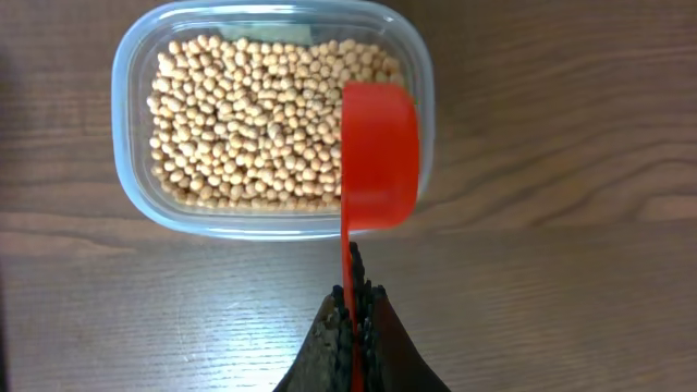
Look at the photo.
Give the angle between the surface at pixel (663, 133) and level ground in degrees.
0
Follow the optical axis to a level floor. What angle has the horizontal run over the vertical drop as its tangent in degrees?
4
